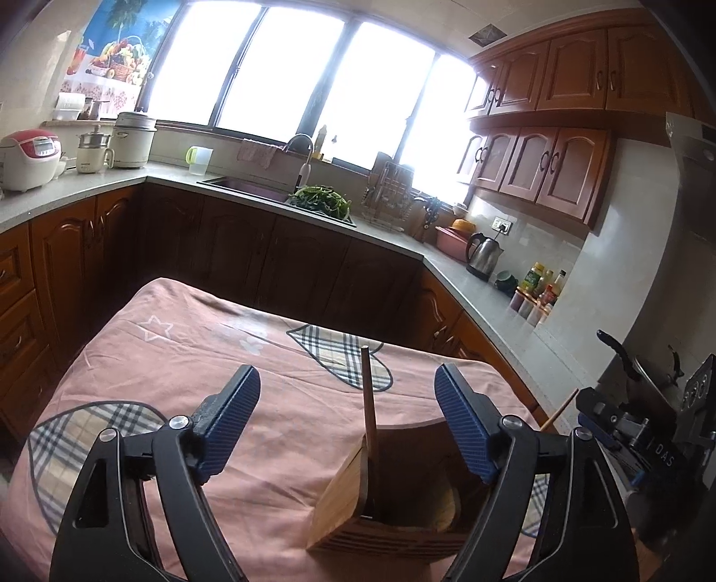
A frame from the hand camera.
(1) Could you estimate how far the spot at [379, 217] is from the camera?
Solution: 158.8 cm
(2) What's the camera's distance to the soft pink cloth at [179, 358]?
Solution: 32.3 cm
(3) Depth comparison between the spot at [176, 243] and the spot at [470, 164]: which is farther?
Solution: the spot at [470, 164]
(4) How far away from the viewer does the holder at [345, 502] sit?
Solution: 14.8 cm
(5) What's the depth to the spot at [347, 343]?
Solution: 51.3 cm
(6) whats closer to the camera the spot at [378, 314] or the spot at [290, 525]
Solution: the spot at [290, 525]
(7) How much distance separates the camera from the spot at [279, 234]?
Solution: 119.4 cm
